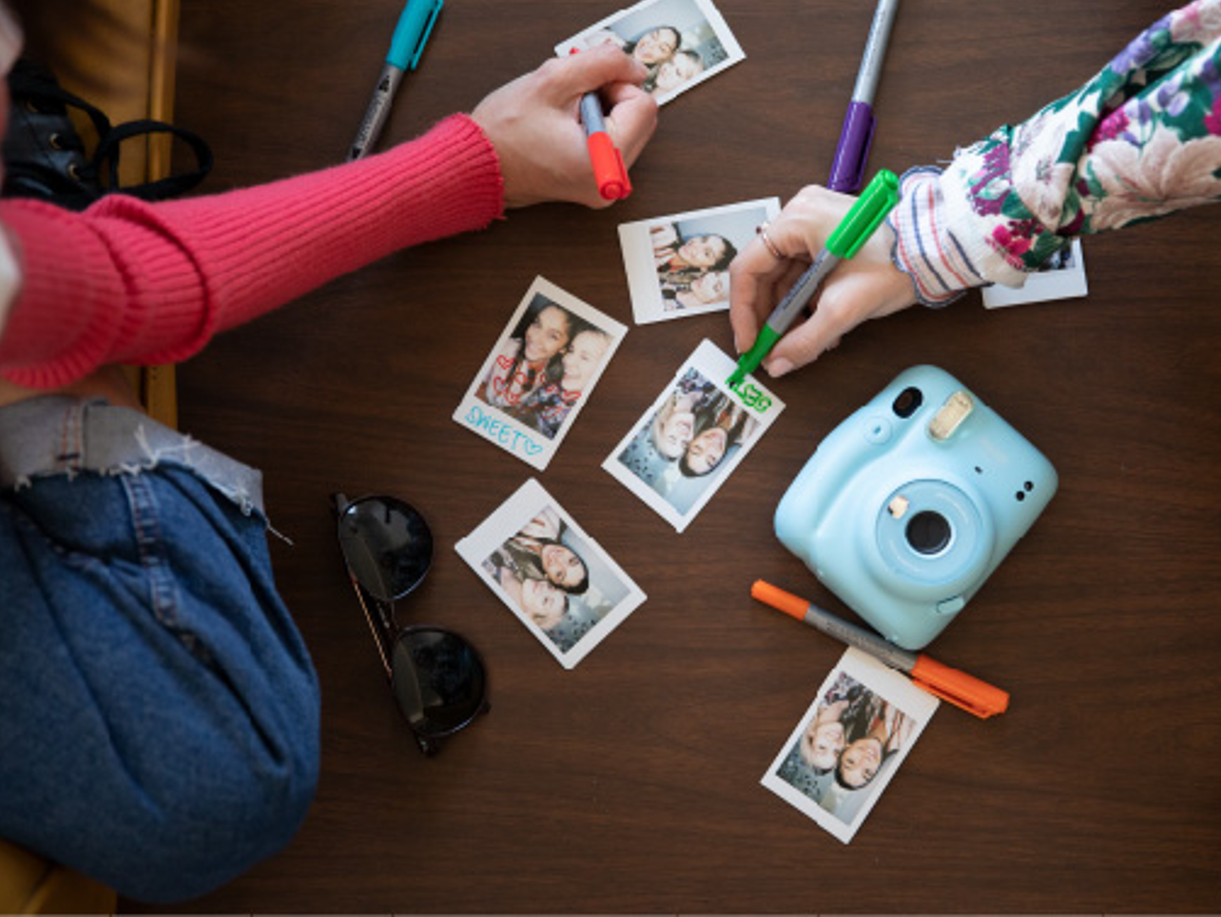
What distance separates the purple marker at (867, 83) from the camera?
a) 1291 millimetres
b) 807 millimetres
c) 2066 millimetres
b
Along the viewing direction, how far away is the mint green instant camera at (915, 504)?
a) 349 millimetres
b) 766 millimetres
b
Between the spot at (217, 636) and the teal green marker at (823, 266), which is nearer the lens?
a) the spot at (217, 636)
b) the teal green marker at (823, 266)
a
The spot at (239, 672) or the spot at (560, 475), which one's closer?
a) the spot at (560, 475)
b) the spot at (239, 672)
b
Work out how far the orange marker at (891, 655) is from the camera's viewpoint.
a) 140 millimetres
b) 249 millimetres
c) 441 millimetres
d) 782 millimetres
d
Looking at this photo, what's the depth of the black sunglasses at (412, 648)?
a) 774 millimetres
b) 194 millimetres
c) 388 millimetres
a
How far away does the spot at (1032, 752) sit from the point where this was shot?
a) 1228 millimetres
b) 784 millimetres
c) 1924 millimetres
b
